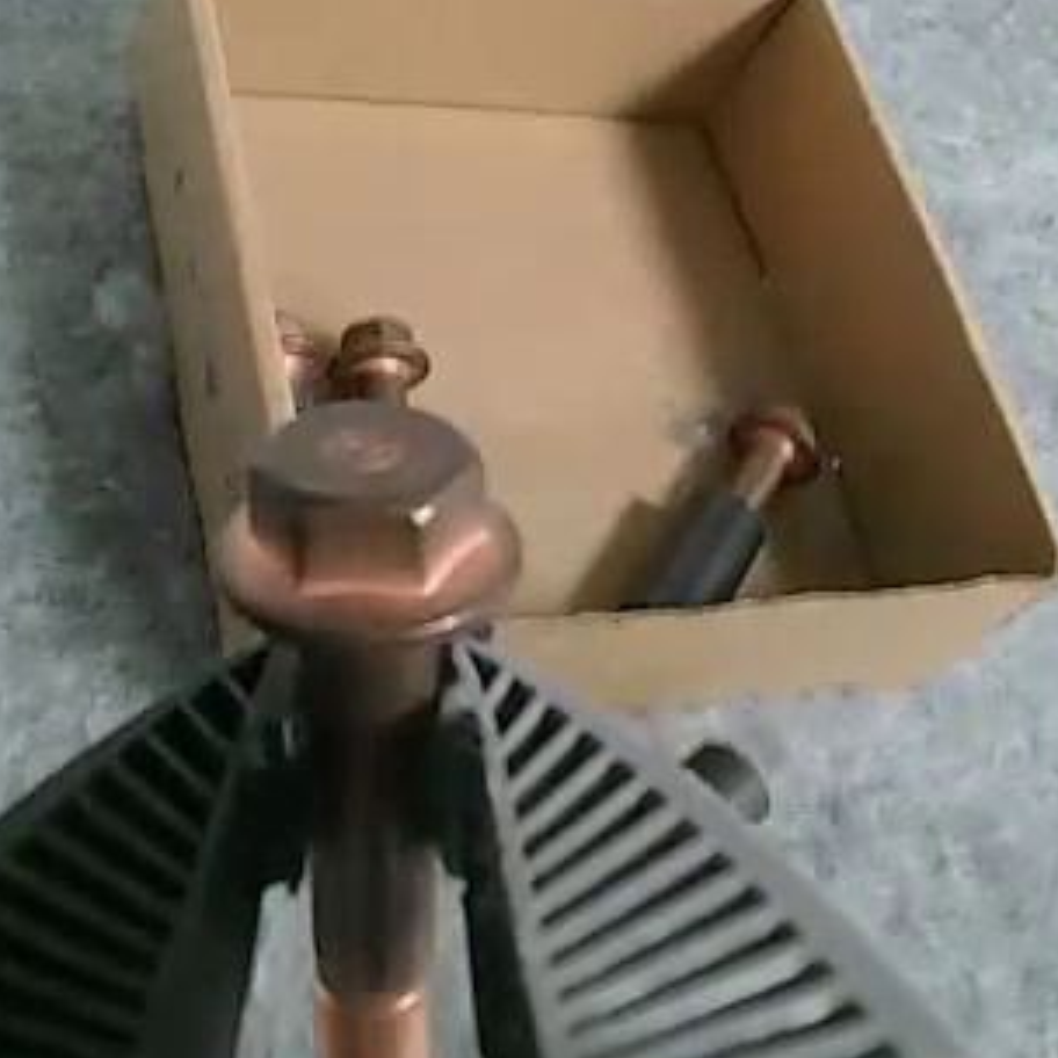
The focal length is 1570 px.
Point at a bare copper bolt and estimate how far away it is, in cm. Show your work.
Location: (381, 363)
Opposite edges: (335, 360), (429, 360)
Size in the image = 429 - 335 = 94 px
Physical size: about 1.9 cm
Depth = focal length * physical size / size in the image = 1570 * 1.9 / 94 = 31.7 cm
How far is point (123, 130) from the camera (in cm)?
34.4
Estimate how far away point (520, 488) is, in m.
0.326
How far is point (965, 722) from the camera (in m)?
0.332
